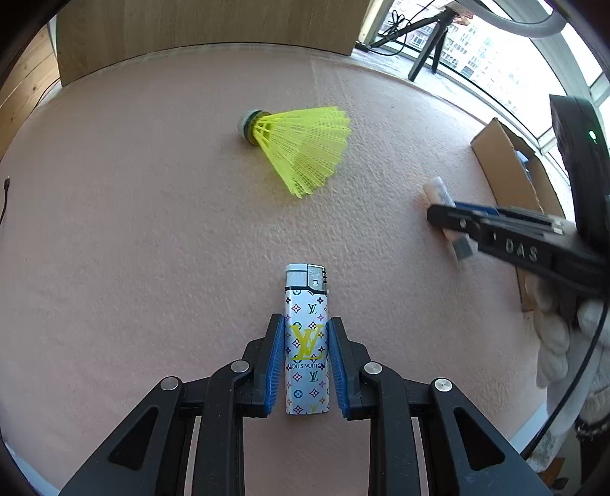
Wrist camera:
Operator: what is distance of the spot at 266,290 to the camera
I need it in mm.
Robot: 133
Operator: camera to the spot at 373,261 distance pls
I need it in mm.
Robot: 154
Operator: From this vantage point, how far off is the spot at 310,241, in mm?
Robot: 148
